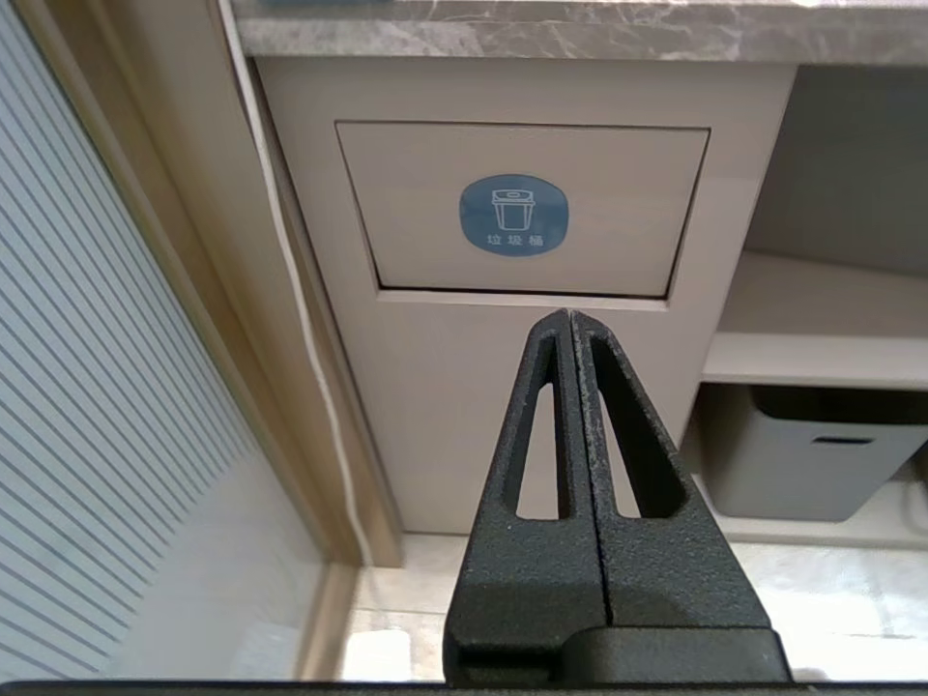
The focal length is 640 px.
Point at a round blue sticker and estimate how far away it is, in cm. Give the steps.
Location: (512, 206)
Edge pixels: (460, 215), (567, 215)
Size in pixels = 567 - 460 = 107 px
Actual size ~ 9.7 cm
Distance from the camera = focal length * actual size / size in pixels = 640 * 9.7 / 107 = 58.0 cm
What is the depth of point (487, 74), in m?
0.466
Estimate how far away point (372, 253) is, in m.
0.622
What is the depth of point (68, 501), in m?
0.419
